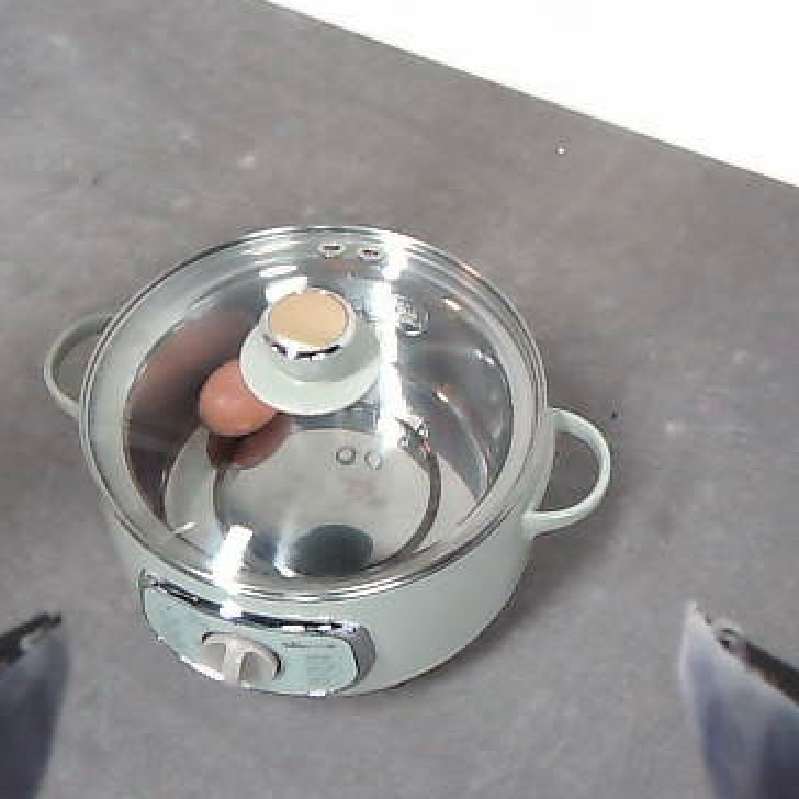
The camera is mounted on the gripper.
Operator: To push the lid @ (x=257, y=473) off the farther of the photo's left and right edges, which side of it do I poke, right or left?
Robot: Left
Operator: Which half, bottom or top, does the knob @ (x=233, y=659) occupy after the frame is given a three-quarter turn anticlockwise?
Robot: Top
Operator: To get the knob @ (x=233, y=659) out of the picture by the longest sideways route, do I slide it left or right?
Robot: Right
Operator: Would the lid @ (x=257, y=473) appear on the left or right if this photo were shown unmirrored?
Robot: Left
